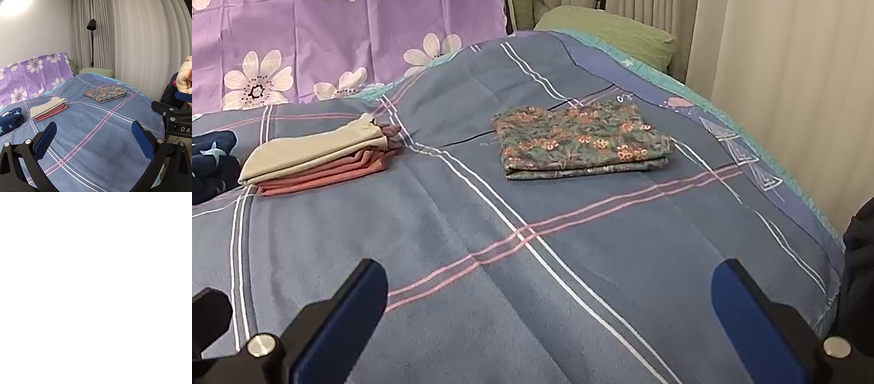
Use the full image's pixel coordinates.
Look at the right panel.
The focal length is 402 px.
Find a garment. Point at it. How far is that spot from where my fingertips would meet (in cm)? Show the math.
Where the fingertips would meet: pixel (552, 255), depth ~ 12.9 cm
Garment: pixel (584, 141), depth ~ 52.8 cm
Forward = object depth - fingertip depth = 52.8 - 12.9 = 39.9 cm
Right of the fingertips ~ 4.5 cm
Down from the fingertips ~ -4.1 cm
Distance = sqrt(forward**2 + right**2 + down**2) = sqrt(39.9**2 + 4.5**2 + (-4.1)**2) = 40.4 cm
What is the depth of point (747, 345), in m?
0.085
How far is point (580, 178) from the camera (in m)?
0.485
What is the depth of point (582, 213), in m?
0.430
